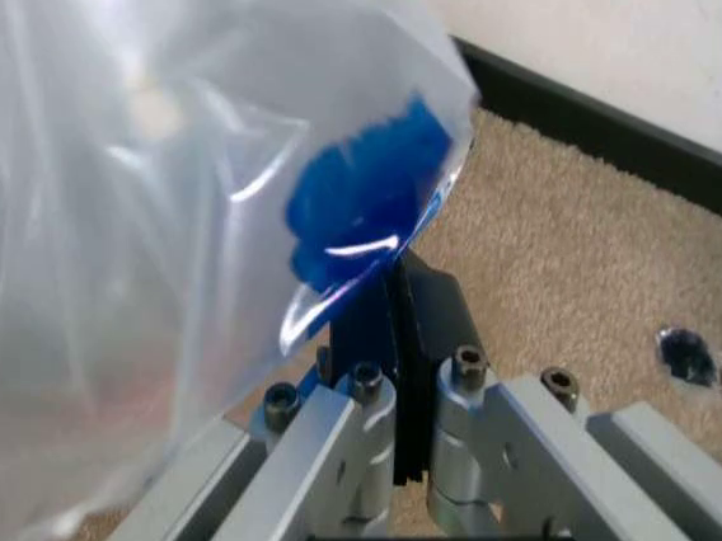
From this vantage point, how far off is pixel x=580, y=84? 39.3 cm.
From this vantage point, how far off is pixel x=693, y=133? 39.9 cm.
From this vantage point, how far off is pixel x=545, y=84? 39.8 cm.
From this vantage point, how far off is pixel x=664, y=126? 40.1 cm.
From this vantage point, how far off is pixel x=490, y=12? 36.5 cm.
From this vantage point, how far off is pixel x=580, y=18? 34.9 cm.
